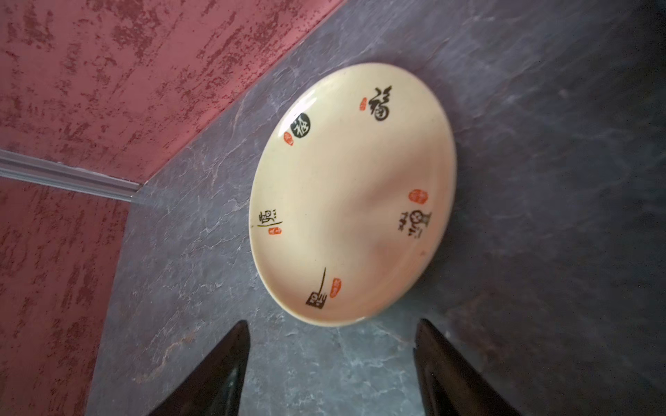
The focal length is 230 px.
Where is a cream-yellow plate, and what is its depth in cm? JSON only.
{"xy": [353, 194], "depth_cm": 15.1}
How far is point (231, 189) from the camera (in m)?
0.26
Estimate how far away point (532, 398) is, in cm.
8.5
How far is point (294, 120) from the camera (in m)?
0.19
